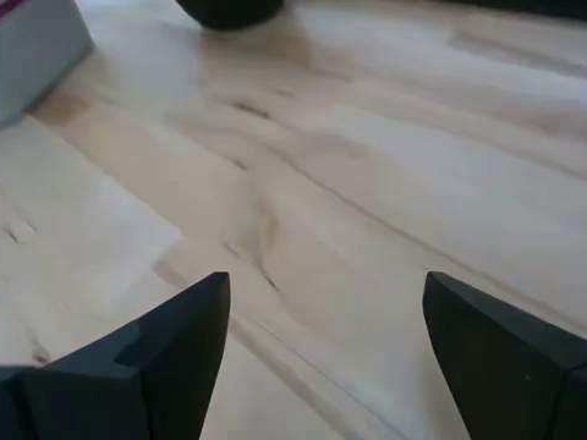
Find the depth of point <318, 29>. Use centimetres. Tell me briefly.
Seen from the camera, point <318, 29> lies at a depth of 26.8 cm.
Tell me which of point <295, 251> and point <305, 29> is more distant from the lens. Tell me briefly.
Depth comparison of point <295, 251> and point <305, 29>: the farther is point <305, 29>.
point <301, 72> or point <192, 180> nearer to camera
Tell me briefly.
From the camera's viewpoint, the closer of point <301, 72> and point <192, 180> is point <192, 180>.
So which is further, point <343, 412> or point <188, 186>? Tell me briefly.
For point <343, 412> versus point <188, 186>, the deeper object is point <188, 186>.
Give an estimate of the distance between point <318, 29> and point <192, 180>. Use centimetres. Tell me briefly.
The distance of point <318, 29> from point <192, 180> is about 14.5 cm.
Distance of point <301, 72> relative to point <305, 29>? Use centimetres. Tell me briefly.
Measured point to point, point <305, 29> and point <301, 72> are 5.3 cm apart.
